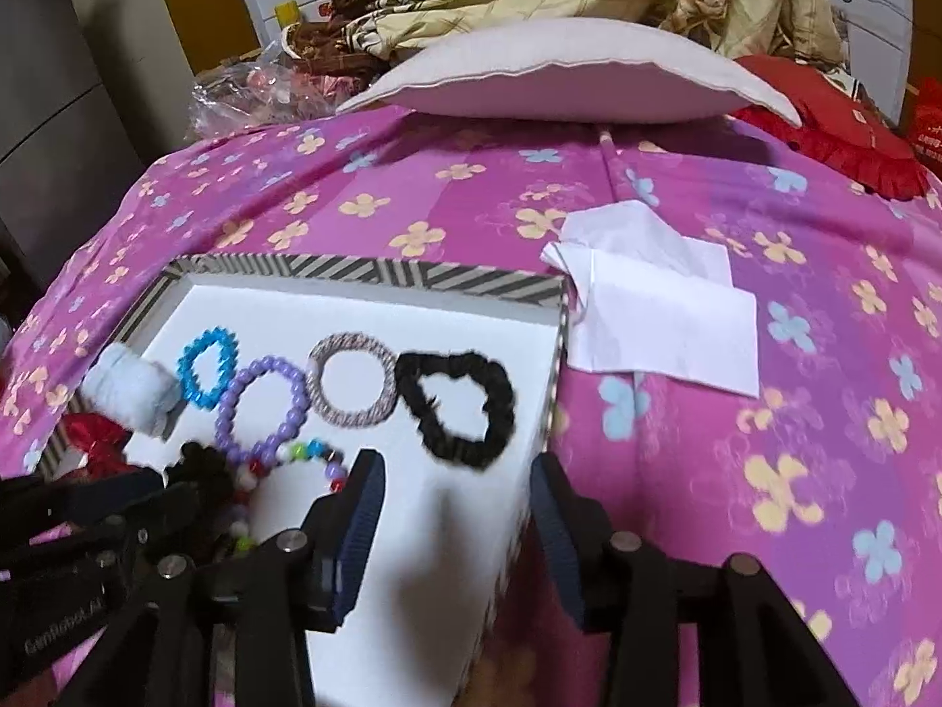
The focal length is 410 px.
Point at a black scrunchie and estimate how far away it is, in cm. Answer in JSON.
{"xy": [413, 367], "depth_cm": 21.2}
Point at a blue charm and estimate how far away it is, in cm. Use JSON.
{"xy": [218, 336], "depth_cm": 26.3}
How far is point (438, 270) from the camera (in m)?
0.223
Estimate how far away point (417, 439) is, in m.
0.198
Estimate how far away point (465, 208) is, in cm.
31.8
